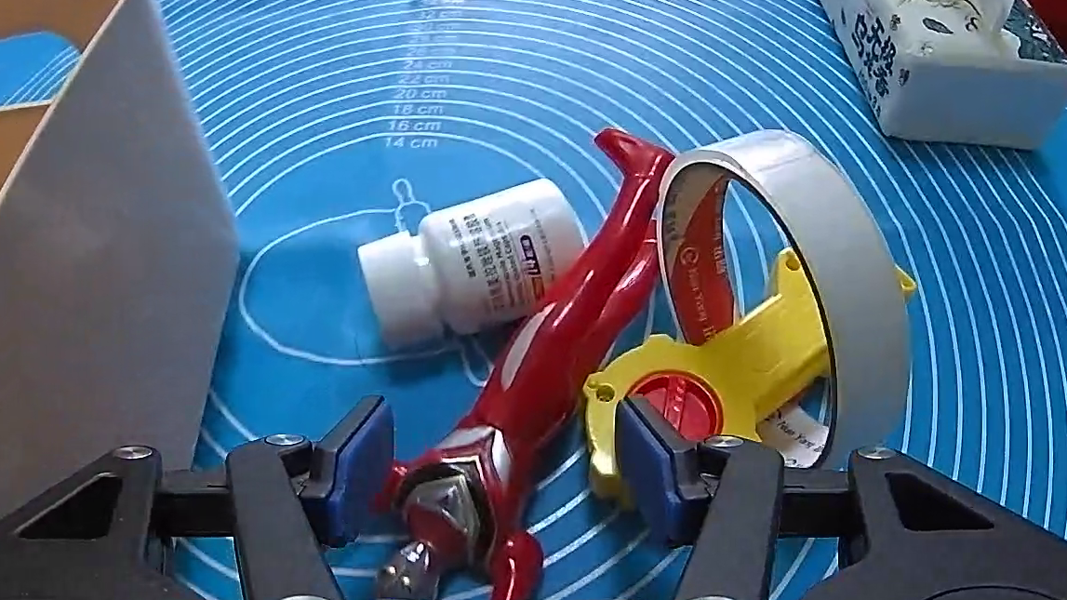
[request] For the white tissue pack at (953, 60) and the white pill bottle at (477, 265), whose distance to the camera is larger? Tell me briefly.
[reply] Looks like the white tissue pack.
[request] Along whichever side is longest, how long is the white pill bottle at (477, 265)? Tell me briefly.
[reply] I'd guess 6.1 cm.
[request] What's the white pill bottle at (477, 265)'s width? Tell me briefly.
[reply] 3.5 cm wide.
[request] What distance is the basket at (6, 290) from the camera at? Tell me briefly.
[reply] It's about 9.8 cm away.
